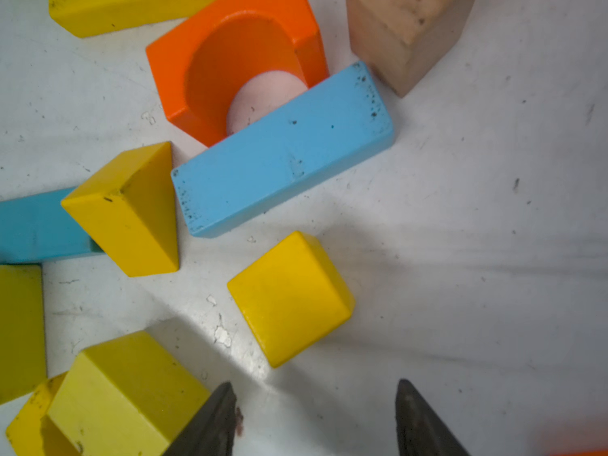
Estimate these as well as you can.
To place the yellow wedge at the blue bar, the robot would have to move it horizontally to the right in the image.
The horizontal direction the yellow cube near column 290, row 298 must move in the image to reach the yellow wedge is left.
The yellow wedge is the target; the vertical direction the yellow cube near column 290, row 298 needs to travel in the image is up.
